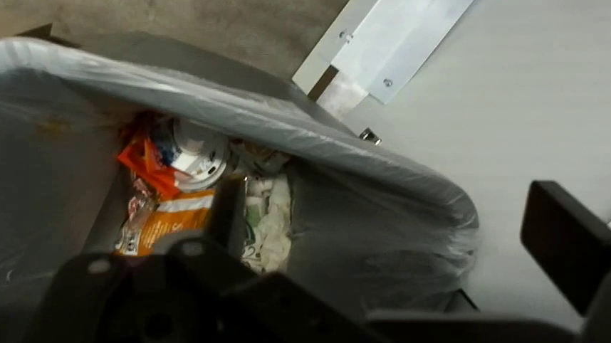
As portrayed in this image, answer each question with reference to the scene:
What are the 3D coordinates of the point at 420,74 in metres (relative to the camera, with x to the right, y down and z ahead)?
(0.161, -0.138, 0.738)

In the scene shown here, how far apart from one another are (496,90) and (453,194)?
0.690 feet

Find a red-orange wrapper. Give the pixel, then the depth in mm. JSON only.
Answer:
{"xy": [148, 161], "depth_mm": 509}

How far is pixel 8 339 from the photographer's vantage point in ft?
1.400

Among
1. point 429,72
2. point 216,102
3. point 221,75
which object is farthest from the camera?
point 429,72

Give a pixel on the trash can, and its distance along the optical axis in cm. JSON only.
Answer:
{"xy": [251, 112], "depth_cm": 34.1}

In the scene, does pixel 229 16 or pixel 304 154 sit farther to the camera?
pixel 229 16

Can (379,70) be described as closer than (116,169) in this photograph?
No

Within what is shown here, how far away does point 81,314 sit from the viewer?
0.309ft

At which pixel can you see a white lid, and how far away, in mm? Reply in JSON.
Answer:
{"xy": [201, 157], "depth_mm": 533}

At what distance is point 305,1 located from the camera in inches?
33.75

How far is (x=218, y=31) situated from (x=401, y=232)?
1.764ft

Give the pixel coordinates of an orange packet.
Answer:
(172, 221)

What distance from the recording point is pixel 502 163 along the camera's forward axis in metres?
0.474

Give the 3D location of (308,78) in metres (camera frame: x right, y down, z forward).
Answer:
(0.005, -0.149, 0.832)

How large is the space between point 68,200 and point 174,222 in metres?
0.111

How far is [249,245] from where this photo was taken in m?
0.582

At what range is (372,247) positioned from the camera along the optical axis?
18.59 inches

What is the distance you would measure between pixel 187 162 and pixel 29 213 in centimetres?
15.9

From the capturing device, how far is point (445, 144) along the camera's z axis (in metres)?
0.566

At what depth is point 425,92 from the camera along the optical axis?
0.685 metres
